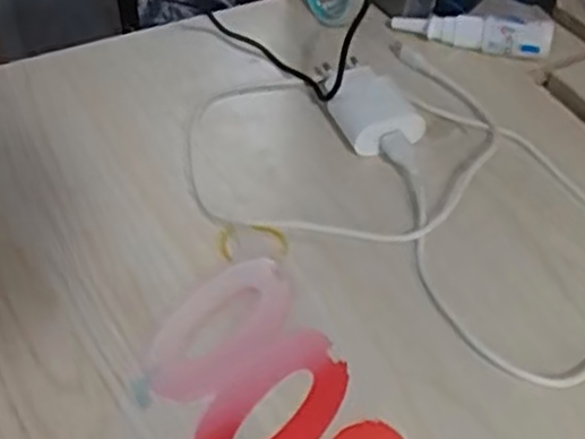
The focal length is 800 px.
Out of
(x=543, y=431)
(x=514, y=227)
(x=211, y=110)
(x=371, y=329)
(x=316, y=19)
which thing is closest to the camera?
(x=543, y=431)

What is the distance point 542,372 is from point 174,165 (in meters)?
0.211

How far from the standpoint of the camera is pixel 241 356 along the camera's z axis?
355 millimetres

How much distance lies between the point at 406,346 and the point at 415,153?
130 mm

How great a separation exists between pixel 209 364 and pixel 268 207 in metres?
0.103

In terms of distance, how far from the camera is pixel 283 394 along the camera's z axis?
34.3 cm

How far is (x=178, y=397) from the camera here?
0.339 metres

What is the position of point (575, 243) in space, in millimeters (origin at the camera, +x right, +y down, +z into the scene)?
(145, 12, 408)

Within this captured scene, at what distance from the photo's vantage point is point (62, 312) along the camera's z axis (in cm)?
36.6

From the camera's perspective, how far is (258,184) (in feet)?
1.411

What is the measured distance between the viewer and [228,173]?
0.432 metres

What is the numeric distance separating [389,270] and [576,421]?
108 millimetres

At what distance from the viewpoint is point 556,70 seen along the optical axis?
0.526m

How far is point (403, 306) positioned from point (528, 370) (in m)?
0.064

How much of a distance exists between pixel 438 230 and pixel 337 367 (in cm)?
9.4

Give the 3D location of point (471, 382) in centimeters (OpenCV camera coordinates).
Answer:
(7.8, 7.1, 34.8)

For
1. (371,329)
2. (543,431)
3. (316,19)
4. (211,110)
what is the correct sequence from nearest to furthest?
(543,431) < (371,329) < (211,110) < (316,19)

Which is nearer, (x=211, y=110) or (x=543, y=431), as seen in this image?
(x=543, y=431)

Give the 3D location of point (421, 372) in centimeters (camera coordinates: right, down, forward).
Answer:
(5.7, 6.8, 35.4)

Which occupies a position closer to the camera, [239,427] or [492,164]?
[239,427]

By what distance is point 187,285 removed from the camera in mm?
382

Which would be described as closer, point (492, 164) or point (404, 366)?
point (404, 366)

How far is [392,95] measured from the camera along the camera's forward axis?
449mm
